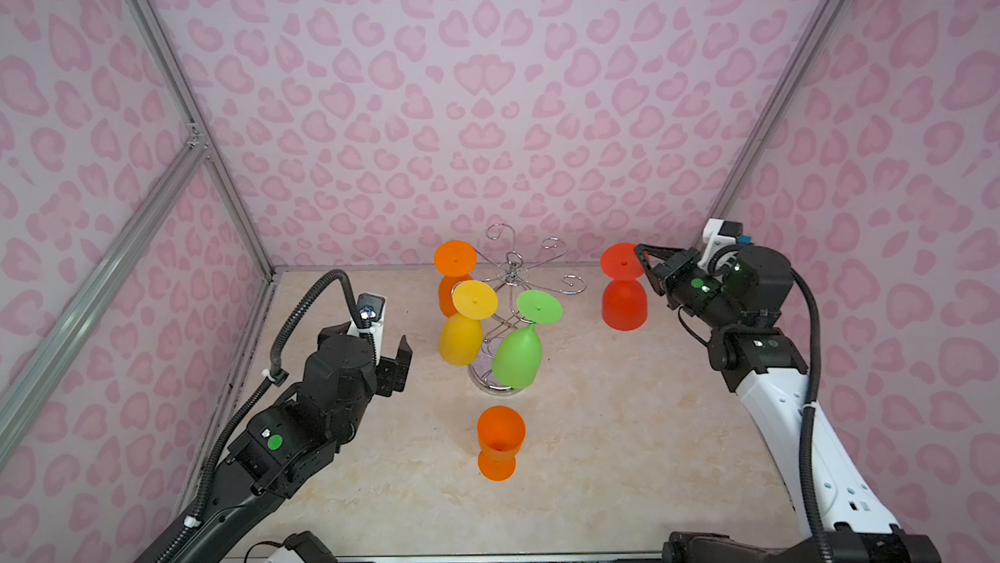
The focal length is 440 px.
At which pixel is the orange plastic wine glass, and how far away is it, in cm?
(500, 426), 77.6 cm
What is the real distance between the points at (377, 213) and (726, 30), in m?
0.816
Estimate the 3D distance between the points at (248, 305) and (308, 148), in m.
0.462
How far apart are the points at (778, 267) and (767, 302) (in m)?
0.045
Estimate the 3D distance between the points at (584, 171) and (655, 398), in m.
0.543
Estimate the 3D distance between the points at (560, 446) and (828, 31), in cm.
90.4
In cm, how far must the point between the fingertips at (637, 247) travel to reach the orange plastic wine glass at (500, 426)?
38.1
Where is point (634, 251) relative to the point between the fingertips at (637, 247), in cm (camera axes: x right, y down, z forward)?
-0.4, 0.6, 0.0
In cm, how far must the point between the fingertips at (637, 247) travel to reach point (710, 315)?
17.0
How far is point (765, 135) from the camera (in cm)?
94.1
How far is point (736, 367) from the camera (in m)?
0.543
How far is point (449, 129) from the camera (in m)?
0.969
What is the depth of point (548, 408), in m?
0.963
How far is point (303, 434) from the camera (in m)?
0.464
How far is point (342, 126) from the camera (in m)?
0.957
